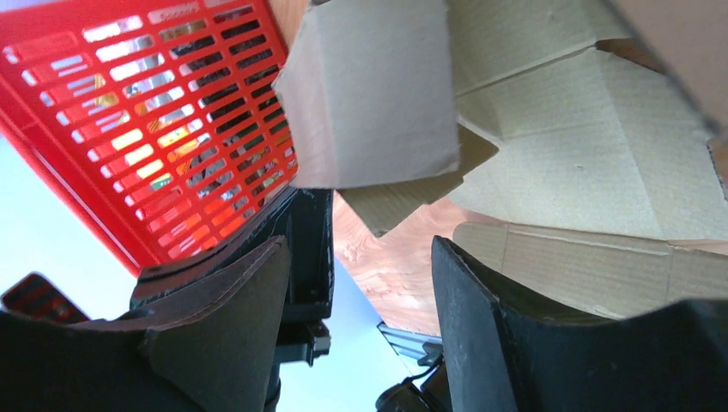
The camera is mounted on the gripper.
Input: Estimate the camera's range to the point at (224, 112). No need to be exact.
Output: About 36 centimetres
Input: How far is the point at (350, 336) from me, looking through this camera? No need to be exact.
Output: About 76 centimetres
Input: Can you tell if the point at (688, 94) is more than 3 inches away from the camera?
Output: Yes
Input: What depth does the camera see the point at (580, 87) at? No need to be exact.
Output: About 17 centimetres
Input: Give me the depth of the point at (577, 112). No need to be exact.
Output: About 18 centimetres
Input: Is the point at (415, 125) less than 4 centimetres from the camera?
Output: No
